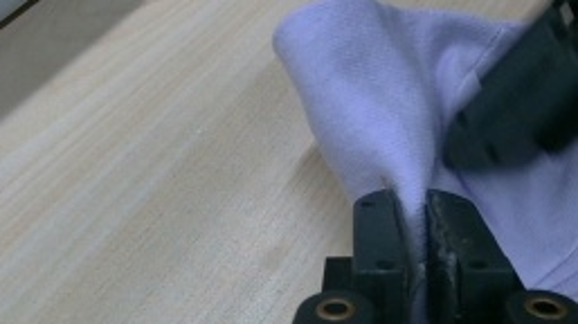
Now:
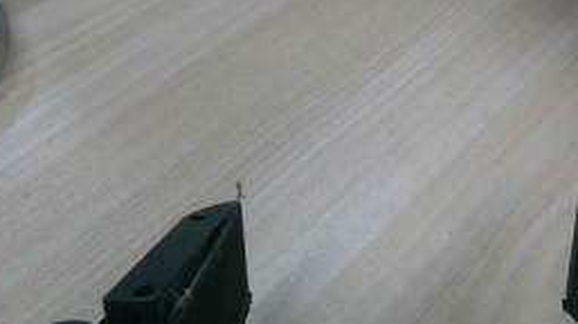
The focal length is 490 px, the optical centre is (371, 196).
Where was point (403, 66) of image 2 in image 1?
[259, 306]
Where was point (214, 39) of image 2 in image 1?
[19, 314]
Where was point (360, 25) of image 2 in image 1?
[204, 253]
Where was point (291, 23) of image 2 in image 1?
[116, 267]
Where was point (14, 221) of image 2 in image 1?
out of view
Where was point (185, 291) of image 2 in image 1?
on the gripper
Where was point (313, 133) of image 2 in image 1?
out of view
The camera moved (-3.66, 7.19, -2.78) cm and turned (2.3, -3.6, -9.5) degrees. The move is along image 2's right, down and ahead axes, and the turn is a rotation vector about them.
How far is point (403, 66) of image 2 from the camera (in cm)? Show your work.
Match in image 1: (259, 306)
Lens distortion: small
Without the rotation = (259, 306) rotated by (-2.3, 3.6, 9.5) degrees = (272, 308)
Shift in y = 308 − 66 = 242 px
Pixels from centre = 308 − 196 = 112 px
Depth = (focal length × move down − pixels from centre × move ahead) ÷ shift = (490 × 7.19 − 112 × (-2.78)) ÷ 242 = (3523.1 − (-311.36)) ÷ 242 = 3834.46 ÷ 242 = 15.8 cm
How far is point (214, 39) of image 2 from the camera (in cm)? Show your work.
Match in image 1: (19, 314)
Lens distortion: small
Without the rotation = (19, 314) rotated by (-2.3, 3.6, 9.5) degrees = (46, 274)
Shift in y = 274 − 39 = 235 px
Pixels from centre = 274 − 196 = 78 px
Depth = (focal length × move down − pixels from centre × move ahead) ÷ shift = (490 × 7.19 − 78 × (-2.78)) ÷ 235 = (3523.1 − (-216.84)) ÷ 235 = 3739.94 ÷ 235 = 15.9 cm
